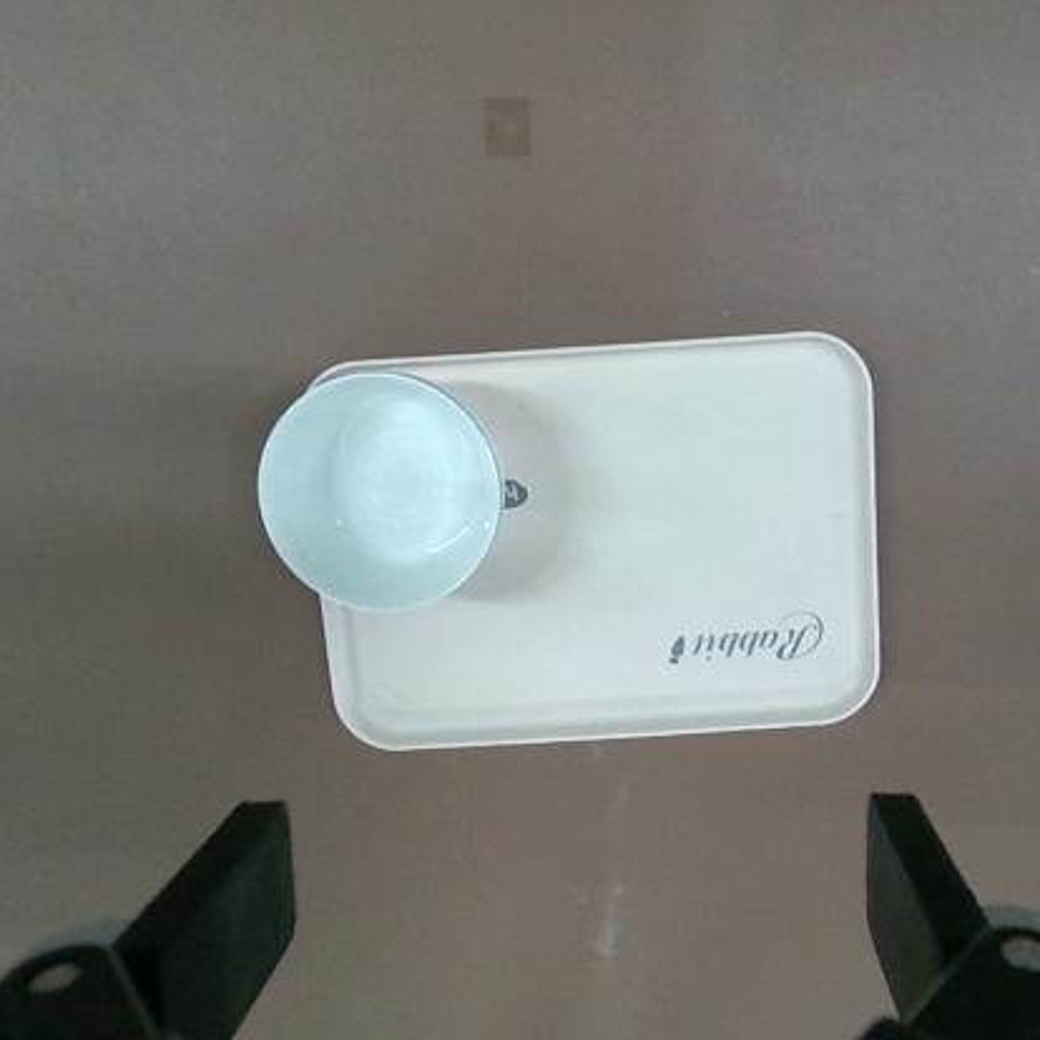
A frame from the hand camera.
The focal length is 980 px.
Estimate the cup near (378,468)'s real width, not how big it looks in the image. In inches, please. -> roughly 4.7 in
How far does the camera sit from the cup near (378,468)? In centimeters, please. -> 52.3 cm.
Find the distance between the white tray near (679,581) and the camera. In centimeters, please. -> Its depth is about 54.5 cm.
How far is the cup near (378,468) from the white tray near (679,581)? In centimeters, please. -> roughly 17.6 cm
